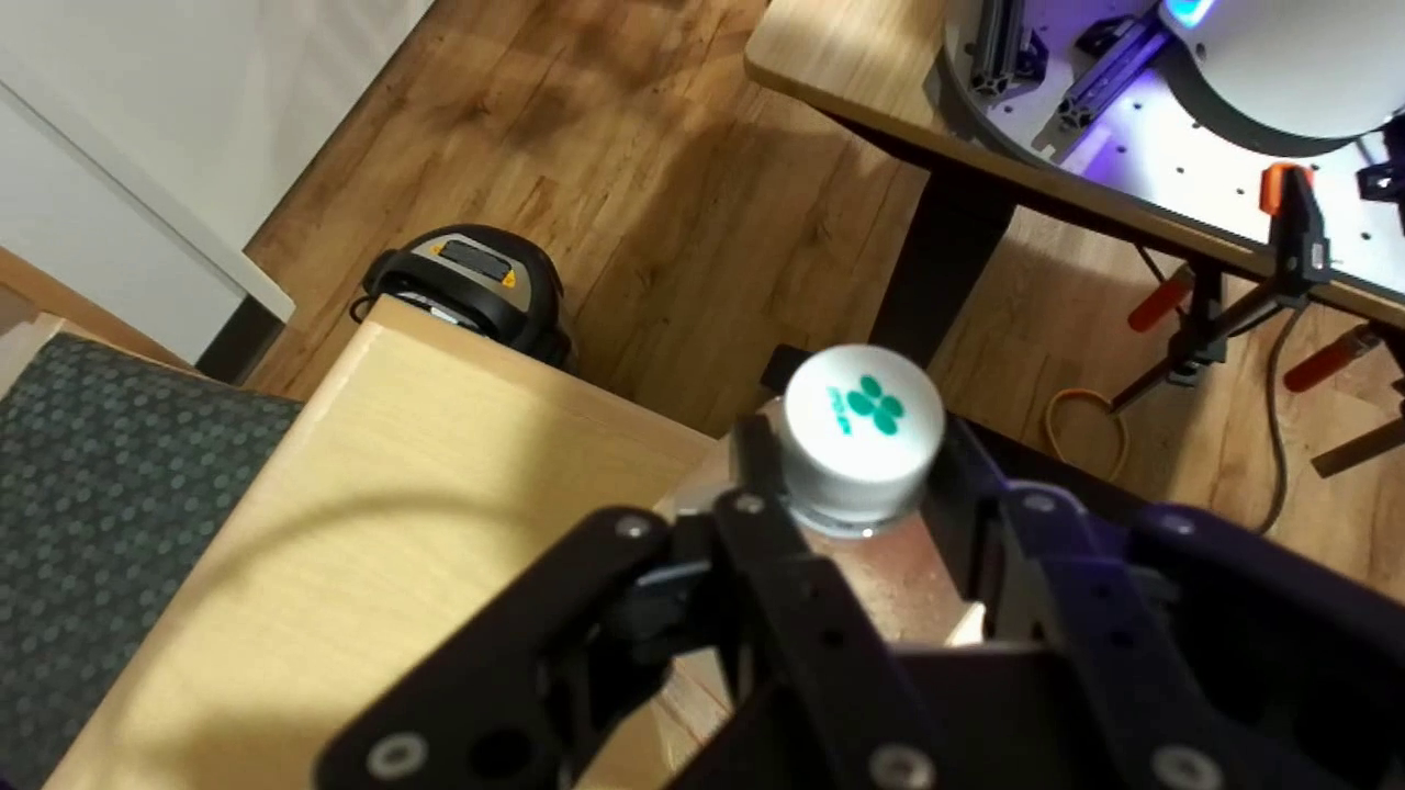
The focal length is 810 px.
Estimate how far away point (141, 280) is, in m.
1.183
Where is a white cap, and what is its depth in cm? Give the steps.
Position in the image: (861, 407)
Edges: (862, 346), (862, 535)
Apparent span = 535 - 346 = 189 px
Real span: about 3.8 cm
Depth = focal length * real span / apparent span = 810 * 3.8 / 189 = 16.3 cm
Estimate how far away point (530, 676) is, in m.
0.090
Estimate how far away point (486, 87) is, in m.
1.633
